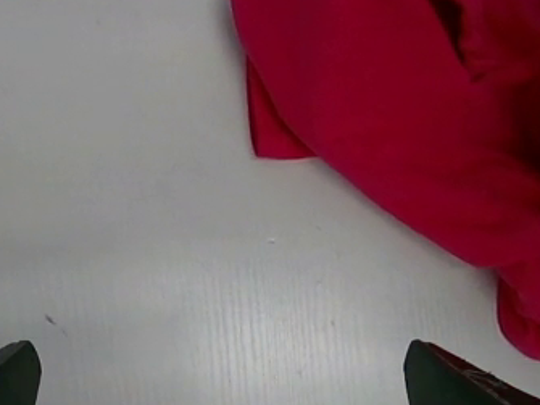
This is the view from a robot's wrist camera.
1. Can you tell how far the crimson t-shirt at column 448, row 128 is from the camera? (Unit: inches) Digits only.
13.9
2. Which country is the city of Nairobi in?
Nairobi is in Kenya.
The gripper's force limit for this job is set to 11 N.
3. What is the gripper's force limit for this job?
The gripper's force limit is 11 N.
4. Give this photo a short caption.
Wrist view of a tabletop scene
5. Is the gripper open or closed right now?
The gripper is open, with its two fingertips wide apart at the bottom corners.
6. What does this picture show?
A piece of red cloth lies on a pale, faintly grained surface, with two dark gripper fingertips showing at the bottom corners.
